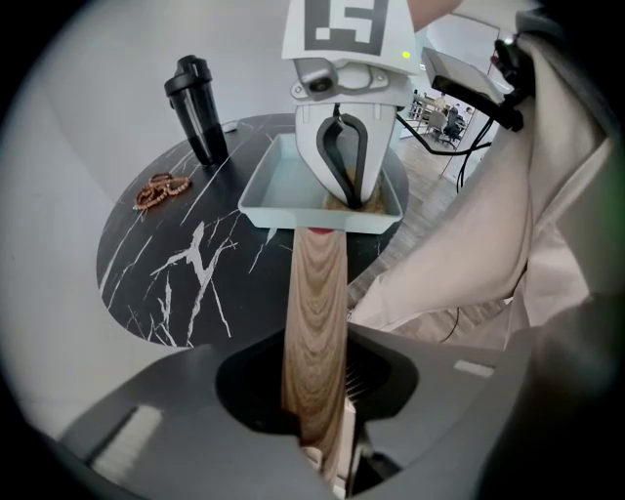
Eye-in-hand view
The camera is separated from pixel (421,206) by forty-four inches.
The camera's distance to pixel (289,203) comes out to seven inches.
Checking pixel (427,207) against pixel (273,117), the one with less depth is pixel (273,117).
From the look of it, pixel (211,307) is five inches from the camera.
The depth gap between pixel (237,227) and the farther pixel (421,201) is thirty-nine inches.
Taking depth into account, pixel (421,206) and pixel (427,207) are three inches apart.
